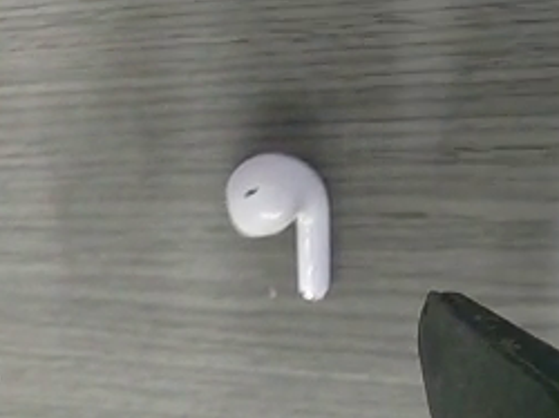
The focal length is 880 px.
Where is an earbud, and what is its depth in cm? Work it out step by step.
Location: (276, 191)
Opposite edges: (242, 164), (330, 256)
Apparent size = √((330 − 242)² + (256 − 164)²) = 127 px
Physical size ≈ 2.6 cm
Distance = focal length × physical size ÷ apparent size = 880 × 2.6 ÷ 127 = 18.0 cm
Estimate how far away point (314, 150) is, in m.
0.168
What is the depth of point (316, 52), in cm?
16.2
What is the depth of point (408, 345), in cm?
17.6
